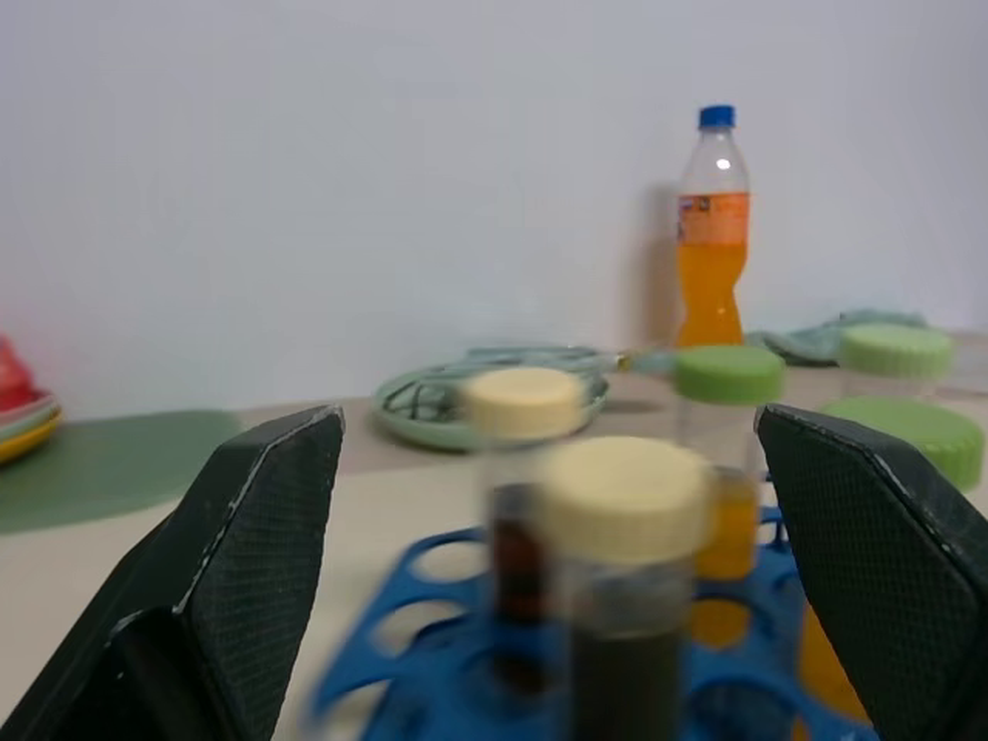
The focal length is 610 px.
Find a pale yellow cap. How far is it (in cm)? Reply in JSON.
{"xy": [625, 500], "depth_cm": 11.8}
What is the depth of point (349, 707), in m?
0.176
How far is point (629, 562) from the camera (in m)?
0.120
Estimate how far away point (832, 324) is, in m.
0.655
